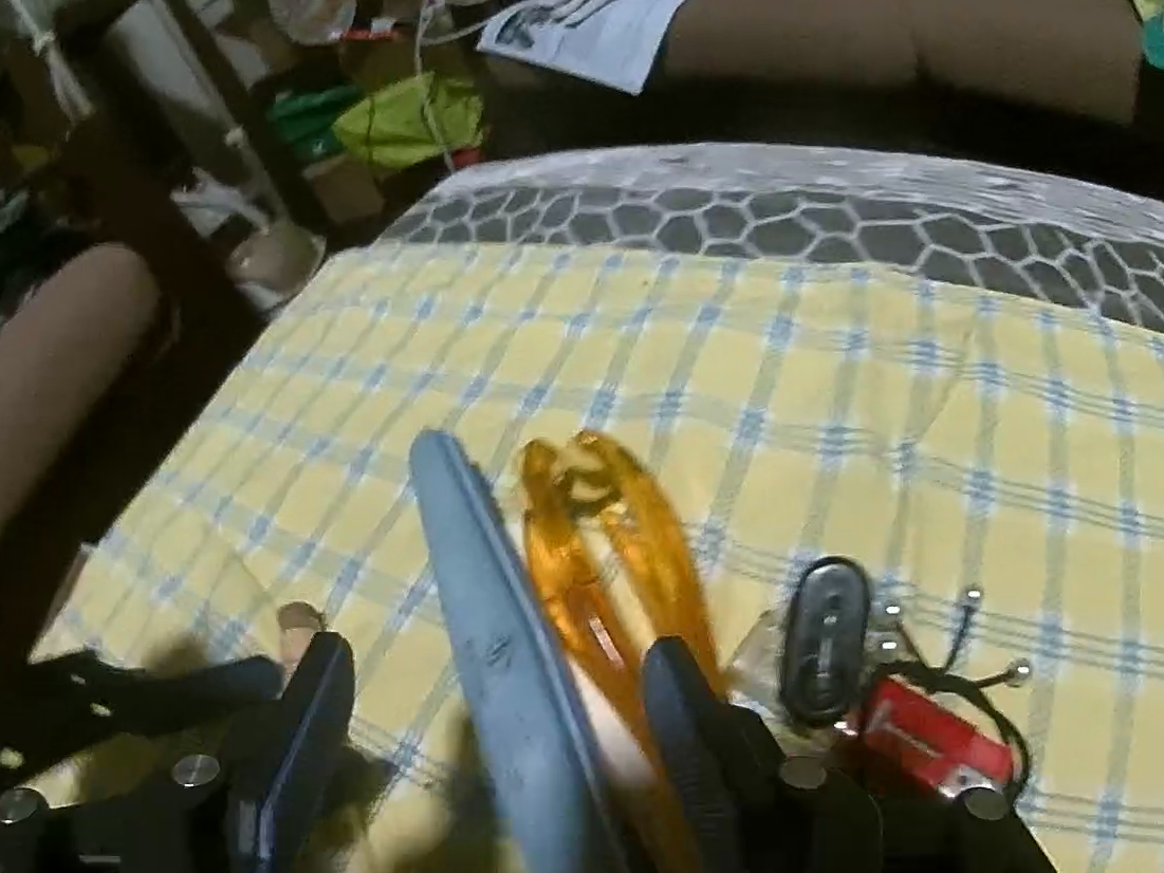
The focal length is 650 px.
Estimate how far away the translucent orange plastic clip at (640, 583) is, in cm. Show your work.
Physical size ≈ 4.2 cm
Edges: (548, 614), (694, 566)
Apparent size = sqrt((694 - 548)^2 + (614 - 566)^2) = 154 px
Distance = focal length * physical size / apparent size = 650 * 4.2 / 154 = 17.7 cm
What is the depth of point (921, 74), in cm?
52.0
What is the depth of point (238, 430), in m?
0.31
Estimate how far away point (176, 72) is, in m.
1.11
